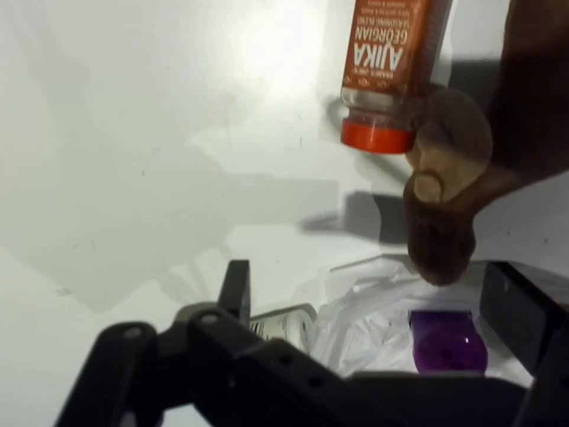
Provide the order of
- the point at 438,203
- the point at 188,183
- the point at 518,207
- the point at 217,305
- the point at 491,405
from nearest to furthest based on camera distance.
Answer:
the point at 491,405 < the point at 217,305 < the point at 438,203 < the point at 518,207 < the point at 188,183

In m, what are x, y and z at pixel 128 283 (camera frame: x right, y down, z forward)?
(-0.137, 0.062, 0.382)

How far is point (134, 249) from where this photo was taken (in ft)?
1.214

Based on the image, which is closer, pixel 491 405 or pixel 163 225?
pixel 491 405

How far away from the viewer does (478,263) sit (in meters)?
0.313

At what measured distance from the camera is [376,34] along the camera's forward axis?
241 mm

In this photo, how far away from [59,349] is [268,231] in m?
0.251

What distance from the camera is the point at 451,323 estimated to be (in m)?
0.280

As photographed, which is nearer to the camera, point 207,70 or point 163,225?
point 207,70

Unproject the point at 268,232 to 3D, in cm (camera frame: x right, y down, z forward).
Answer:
(-1.3, 1.5, 34.0)

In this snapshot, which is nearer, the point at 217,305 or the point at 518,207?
the point at 217,305

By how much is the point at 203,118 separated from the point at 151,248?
12.1 cm

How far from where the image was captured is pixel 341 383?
0.085 m

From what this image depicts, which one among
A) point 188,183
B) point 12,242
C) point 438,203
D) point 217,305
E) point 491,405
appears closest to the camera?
point 491,405

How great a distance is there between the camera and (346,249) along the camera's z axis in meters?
0.332

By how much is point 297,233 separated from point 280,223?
0.048 ft

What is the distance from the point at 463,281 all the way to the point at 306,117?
0.154 m

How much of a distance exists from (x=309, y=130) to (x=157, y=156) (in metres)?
0.121

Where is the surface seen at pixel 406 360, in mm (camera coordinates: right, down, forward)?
(97, 117, 344)

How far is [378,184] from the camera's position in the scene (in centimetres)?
31.1

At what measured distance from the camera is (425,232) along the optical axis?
10.58 inches

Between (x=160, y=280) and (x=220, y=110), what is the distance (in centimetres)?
15.6

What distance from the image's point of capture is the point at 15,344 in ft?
1.420
